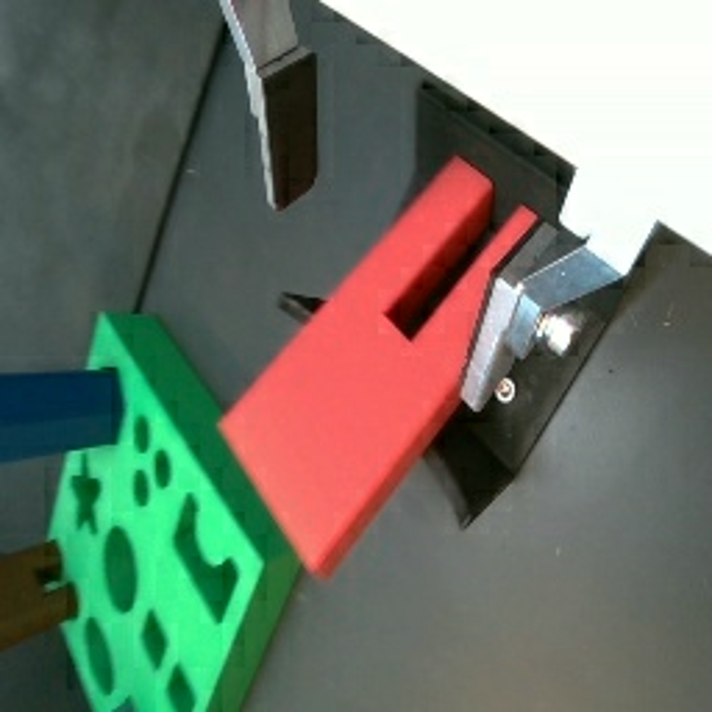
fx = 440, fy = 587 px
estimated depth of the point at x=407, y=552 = 10.4 inches.
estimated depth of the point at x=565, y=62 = 2.5 inches.
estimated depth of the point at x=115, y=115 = 14.0 inches.
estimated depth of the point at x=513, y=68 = 2.7 inches.
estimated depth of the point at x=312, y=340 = 7.6 inches.
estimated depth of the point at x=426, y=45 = 3.1 inches.
